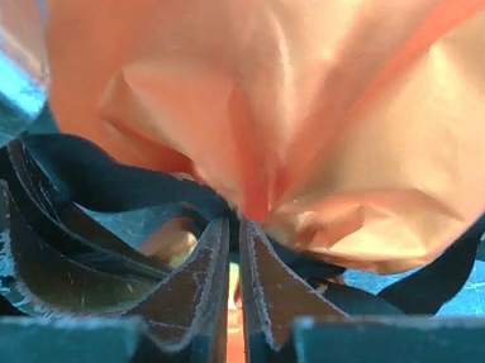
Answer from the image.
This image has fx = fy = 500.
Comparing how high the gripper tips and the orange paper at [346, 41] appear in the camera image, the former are lower.
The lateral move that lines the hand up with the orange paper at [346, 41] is 1.4 in right.
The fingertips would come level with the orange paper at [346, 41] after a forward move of 1.8 in.
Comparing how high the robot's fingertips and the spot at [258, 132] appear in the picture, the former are lower.
